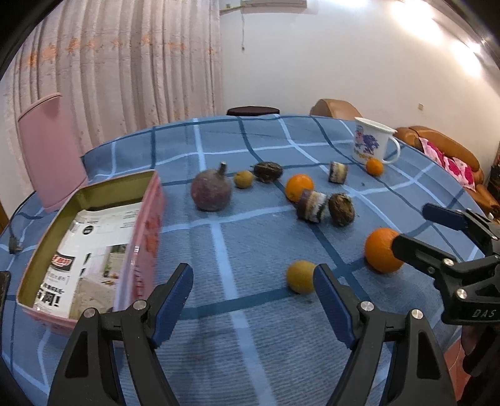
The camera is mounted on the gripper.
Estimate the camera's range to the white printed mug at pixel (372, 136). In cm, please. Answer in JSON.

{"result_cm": 32}

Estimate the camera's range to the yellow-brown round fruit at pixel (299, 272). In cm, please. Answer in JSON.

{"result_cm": 14}

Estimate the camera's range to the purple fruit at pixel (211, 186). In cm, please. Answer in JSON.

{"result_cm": 20}

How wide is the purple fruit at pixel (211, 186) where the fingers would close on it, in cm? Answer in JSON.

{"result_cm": 5}

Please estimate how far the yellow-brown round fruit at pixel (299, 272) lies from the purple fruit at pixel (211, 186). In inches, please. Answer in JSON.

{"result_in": 5}

